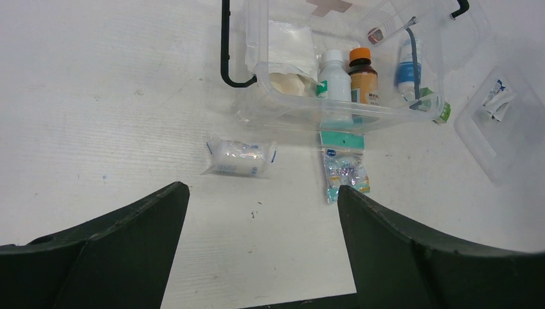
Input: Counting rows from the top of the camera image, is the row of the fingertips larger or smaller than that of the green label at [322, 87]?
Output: larger
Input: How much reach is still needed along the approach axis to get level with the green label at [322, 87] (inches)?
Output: 8.5 inches
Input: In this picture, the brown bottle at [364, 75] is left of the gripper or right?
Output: right
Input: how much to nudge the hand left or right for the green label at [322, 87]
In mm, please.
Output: 69 millimeters right
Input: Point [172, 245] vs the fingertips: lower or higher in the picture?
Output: lower
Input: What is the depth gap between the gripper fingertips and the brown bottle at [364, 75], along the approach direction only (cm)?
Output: 23.9 centimeters
